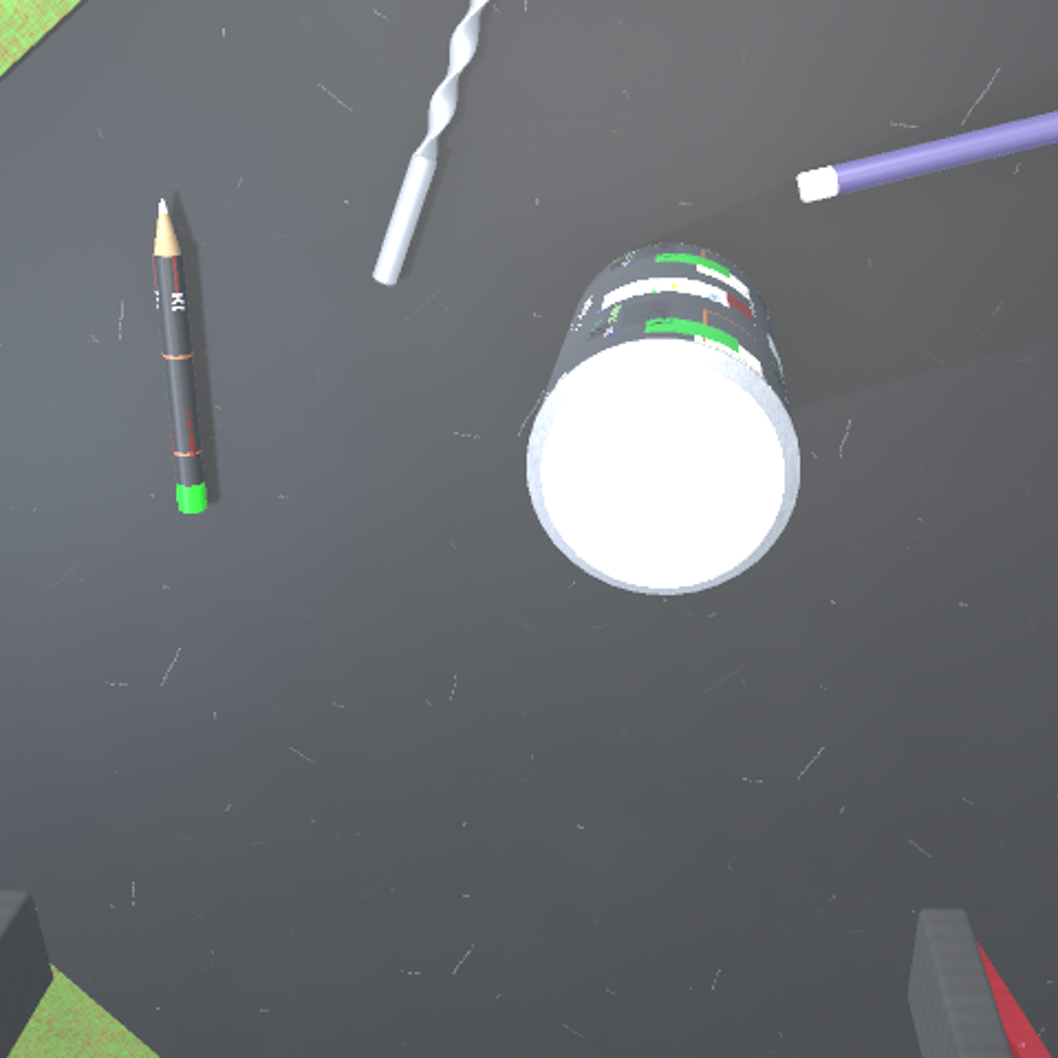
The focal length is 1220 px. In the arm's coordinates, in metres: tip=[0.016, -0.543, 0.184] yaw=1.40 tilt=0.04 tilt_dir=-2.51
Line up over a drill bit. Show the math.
Drill bit: at (426, 150)
Spot straight below the gripper: (584, 479)
Gap right in the picture: about -0.058 m
Gap up in the picture: about 0.060 m
Picture right, in the arm's axes = (cos(yaw), sin(yaw)) = (cos(1.40), sin(1.40)) = (0.170, 0.985)
Picture up, in the arm's axes = (-sin(yaw), cos(yaw)) = (-0.985, 0.170)
Move = gap right * picture right + gap up * picture up = -0.058 * (0.170, 0.985) + 0.060 * (-0.985, 0.170) = (-0.069, -0.047) m
New position = tip + move = (0.016, -0.543) + (-0.069, -0.047) = (-0.053, -0.590) m
Distance to move = sqrt((-0.069)^2 + (-0.047)^2) = 0.083 m
Lined up already (within 0.02 m)? 0.083 >= 0.02, so no
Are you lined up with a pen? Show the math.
Pen: at (981, 144)
Spot straight below the gripper: (584, 479)
Gap right in the picture: about 0.110 m
Gap up in the picture: about 0.067 m
Picture right, in the arm's axes = (cos(yaw), sin(yaw)) = (cos(1.40), sin(1.40)) = (0.170, 0.985)
Picture up, in the arm's axes = (-sin(yaw), cos(yaw)) = (-0.985, 0.170)
Move = gap right * picture right + gap up * picture up = 0.110 * (0.170, 0.985) + 0.067 * (-0.985, 0.170) = (-0.047, 0.120) m
New position = tip + move = (0.016, -0.543) + (-0.047, 0.120) = (-0.031, -0.423) m
Distance to move = sqrt((-0.047)^2 + 0.120^2) = 0.129 m
Lined up (within 0.02 m)? 0.129 >= 0.02, so no
